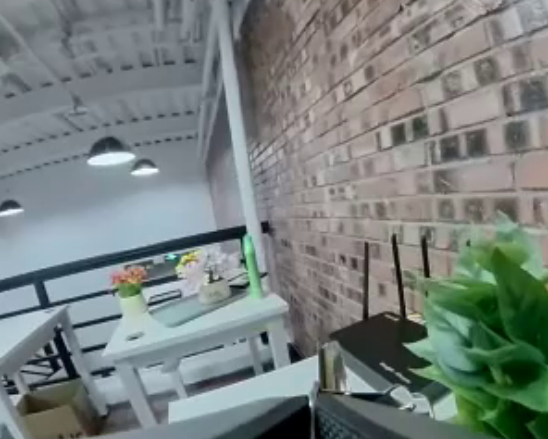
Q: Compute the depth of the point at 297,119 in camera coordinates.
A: Around 114.5 cm.
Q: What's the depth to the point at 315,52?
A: Around 91.2 cm.
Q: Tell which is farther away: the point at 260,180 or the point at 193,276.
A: The point at 260,180.
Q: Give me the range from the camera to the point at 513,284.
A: Around 11.8 cm.
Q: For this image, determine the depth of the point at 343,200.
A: Around 89.4 cm.
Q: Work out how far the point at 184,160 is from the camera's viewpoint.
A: Around 503.7 cm.
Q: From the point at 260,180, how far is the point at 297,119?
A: Around 77.7 cm.
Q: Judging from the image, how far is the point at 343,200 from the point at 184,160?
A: Around 464.2 cm.
